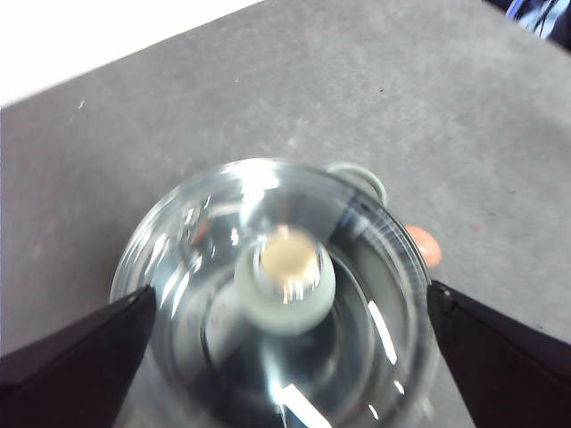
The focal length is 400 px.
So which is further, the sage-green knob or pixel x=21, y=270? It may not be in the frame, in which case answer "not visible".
pixel x=21, y=270
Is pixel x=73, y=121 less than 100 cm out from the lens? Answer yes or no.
yes
